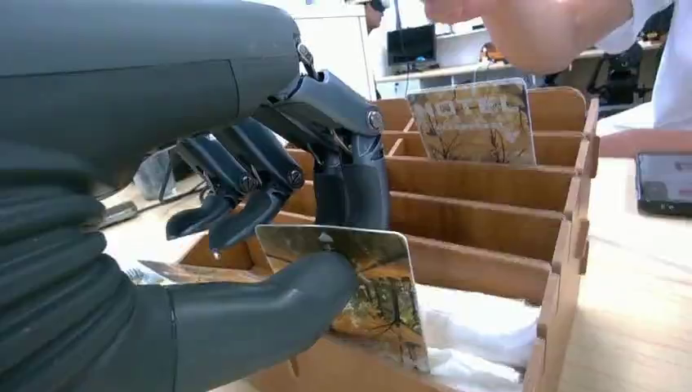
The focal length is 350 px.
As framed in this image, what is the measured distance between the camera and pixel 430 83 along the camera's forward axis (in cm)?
263.7

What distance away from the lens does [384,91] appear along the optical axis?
112.16 inches

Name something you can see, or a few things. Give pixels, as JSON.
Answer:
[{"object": "card", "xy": [371, 294]}]

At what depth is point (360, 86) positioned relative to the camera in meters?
0.585

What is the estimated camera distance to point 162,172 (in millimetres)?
605
